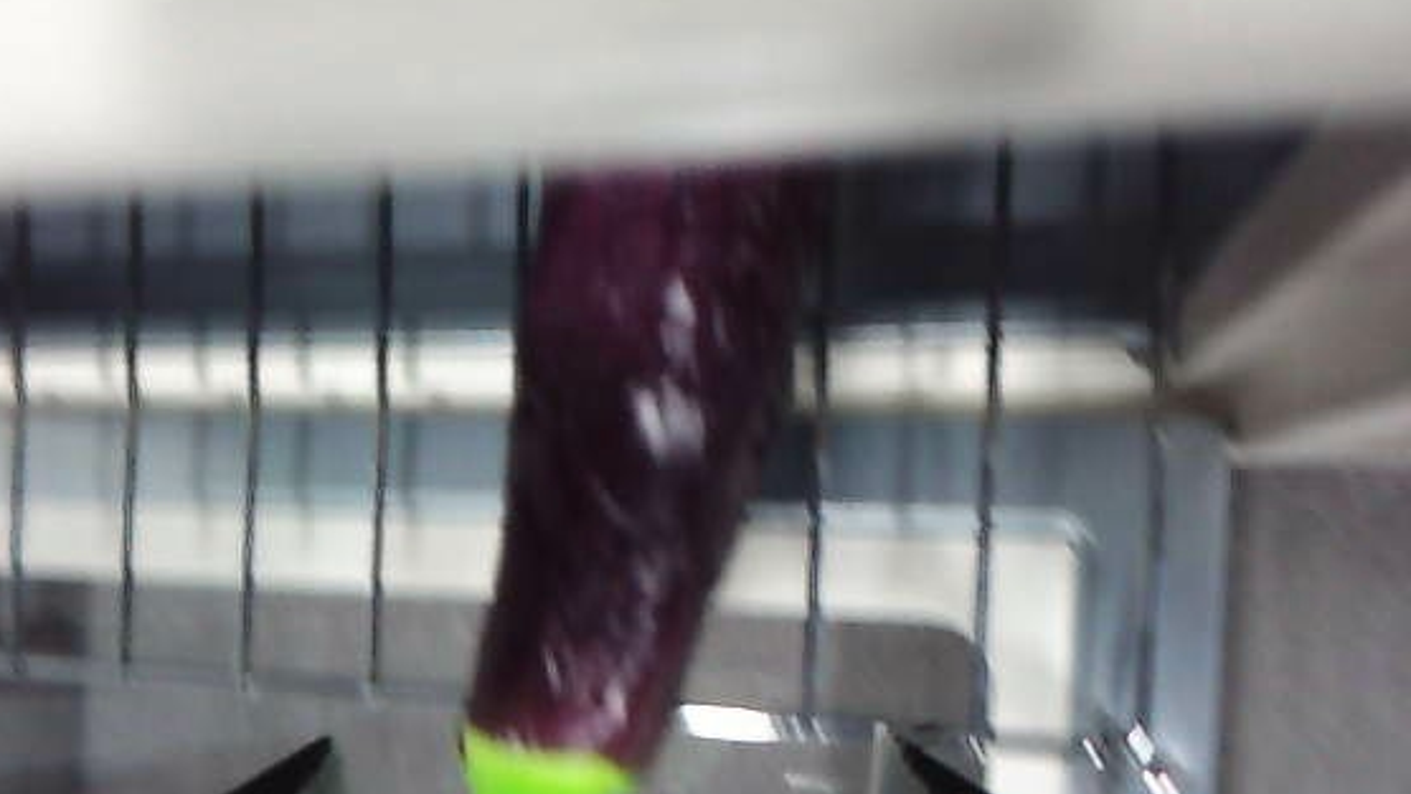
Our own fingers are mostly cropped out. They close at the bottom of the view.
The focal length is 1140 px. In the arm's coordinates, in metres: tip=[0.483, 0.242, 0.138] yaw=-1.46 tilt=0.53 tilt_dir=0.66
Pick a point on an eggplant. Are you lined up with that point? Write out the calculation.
Eggplant: pixel (663, 282)
Spot straight below the gripper: (762, 713)
Error right in the picture ≈ -0.001 m
Error up in the picture ≈ 0.065 m
Picture right, in the arm's axes = (cos(yaw), sin(yaw)) = (cos(-1.46), sin(-1.46)) = (0.111, -0.994)
Picture up, in the arm's axes = (-sin(yaw), cos(yaw)) = (0.994, 0.111)
Move = error right × picture right + error up × picture up = -0.001 × (0.111, -0.994) + 0.065 × (0.994, 0.111) = (0.064, 0.008) m
Target = tip + move = (0.483, 0.242) + (0.064, 0.008) = (0.547, 0.250) m
Length of the move = √(0.064² + 0.008²) = 0.064 m
Lined up (within 0.02 m)? 0.064 ≥ 0.02, so no
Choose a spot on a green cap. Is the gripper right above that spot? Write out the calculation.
Green cap: pixel (539, 792)
Spot straight below the gripper: (762, 713)
Error right in the picture ≈ -0.021 m
Error up in the picture ≈ -0.008 m
Picture right, in the arm's axes = (cos(yaw), sin(yaw)) = (cos(-1.46), sin(-1.46)) = (0.111, -0.994)
Picture up, in the arm's axes = (-sin(yaw), cos(yaw)) = (0.994, 0.111)
Move = error right × picture right + error up × picture up = -0.021 × (0.111, -0.994) + (-0.008) × (0.994, 0.111) = (-0.010, 0.020) m
Target = tip + move = (0.483, 0.242) + (-0.010, 0.020) = (0.473, 0.262) m
Length of the move = √((-0.010)² + 0.020²) = 0.022 m
Lined up (within 0.02 m)? 0.022 ≥ 0.02, so no
